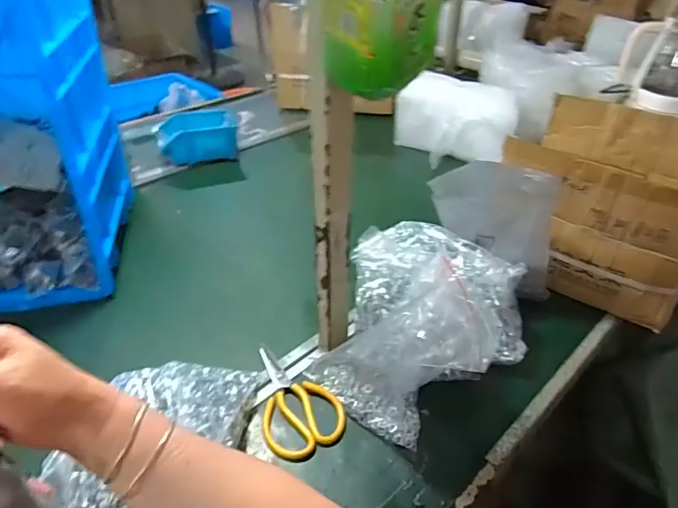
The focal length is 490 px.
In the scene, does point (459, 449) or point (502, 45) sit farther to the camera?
point (502, 45)

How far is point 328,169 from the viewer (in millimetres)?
530

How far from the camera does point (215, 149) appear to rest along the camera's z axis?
3.850 feet

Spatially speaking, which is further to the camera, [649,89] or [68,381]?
[649,89]

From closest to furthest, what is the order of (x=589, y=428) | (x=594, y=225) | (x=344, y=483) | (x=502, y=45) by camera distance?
(x=344, y=483) → (x=594, y=225) → (x=589, y=428) → (x=502, y=45)

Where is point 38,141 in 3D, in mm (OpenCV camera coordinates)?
(-488, -183, 849)

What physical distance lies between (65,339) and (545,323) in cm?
78.6

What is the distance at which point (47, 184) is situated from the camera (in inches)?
32.36

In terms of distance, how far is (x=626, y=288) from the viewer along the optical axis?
73.6 centimetres

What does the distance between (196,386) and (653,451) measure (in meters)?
0.903

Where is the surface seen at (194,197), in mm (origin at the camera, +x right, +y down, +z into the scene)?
(-338, -133, 1195)

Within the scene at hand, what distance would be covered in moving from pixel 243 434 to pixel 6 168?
1.888 ft

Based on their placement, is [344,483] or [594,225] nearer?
[344,483]

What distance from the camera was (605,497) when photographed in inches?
42.80

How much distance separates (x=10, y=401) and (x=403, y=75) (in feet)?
1.243

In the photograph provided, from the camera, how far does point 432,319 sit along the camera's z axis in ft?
2.114

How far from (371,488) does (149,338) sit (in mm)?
445

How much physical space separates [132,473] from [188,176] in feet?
3.033

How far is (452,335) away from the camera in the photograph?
61.3cm

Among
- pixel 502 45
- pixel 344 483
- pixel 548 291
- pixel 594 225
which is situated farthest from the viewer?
pixel 502 45

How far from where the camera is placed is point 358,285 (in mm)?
684

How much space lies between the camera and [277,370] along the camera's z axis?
70.3 cm

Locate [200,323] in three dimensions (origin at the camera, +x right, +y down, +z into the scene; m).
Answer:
(-0.234, 0.119, 0.854)
